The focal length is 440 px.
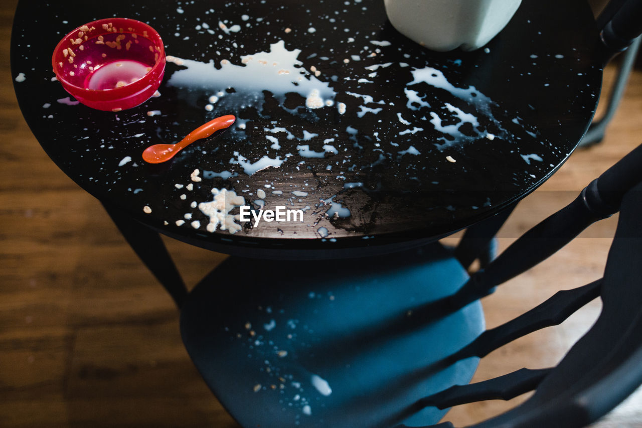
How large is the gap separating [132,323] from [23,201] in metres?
0.58

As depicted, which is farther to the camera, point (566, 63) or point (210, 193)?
point (566, 63)

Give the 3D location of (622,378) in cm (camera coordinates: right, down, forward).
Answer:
(21, 11, 30)

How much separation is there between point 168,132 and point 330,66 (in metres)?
0.29

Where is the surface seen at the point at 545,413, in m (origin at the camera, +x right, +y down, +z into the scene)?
(0.17, 0.15, 0.32)

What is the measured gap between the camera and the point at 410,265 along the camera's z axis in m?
0.85

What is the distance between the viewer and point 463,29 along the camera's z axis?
0.68 metres

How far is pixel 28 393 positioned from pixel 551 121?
1303 millimetres

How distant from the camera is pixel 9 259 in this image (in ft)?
4.20

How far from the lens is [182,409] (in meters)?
1.08

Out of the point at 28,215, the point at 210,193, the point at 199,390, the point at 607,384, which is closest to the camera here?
the point at 607,384

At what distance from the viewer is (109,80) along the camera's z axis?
0.69 meters

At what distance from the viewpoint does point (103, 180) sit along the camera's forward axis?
60 cm

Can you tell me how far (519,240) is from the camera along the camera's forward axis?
2.37 feet

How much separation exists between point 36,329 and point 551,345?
141 centimetres

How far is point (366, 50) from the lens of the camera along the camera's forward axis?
75 centimetres

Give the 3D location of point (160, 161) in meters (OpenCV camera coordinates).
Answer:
(-0.23, -0.07, 0.62)

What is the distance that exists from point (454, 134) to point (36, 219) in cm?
130

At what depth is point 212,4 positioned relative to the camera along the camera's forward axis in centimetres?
79

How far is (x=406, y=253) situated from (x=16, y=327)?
106 centimetres

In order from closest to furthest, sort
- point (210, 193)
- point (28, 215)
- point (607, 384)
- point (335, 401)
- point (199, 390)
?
point (607, 384) → point (210, 193) → point (335, 401) → point (199, 390) → point (28, 215)

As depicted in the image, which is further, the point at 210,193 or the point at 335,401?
the point at 335,401

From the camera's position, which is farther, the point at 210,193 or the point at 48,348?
the point at 48,348
